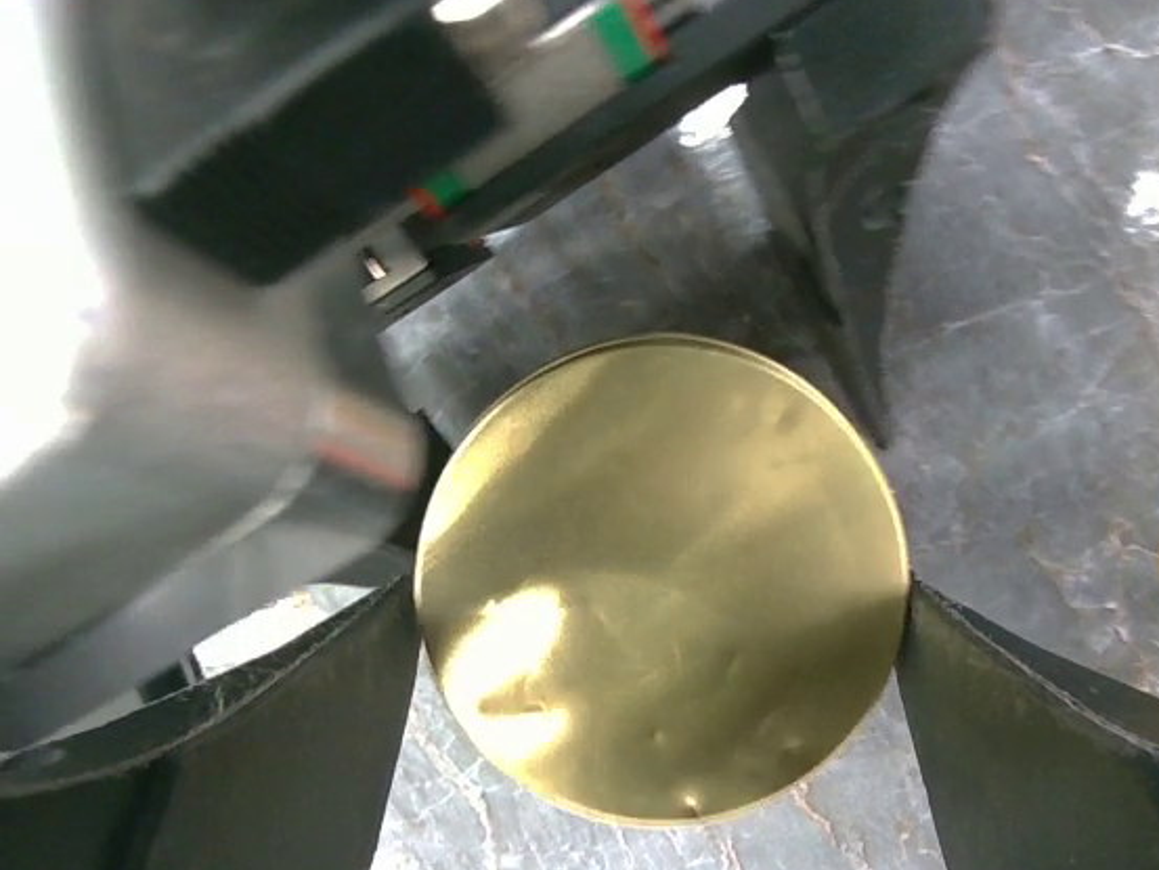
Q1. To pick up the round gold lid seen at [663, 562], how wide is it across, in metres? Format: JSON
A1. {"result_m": 0.079}

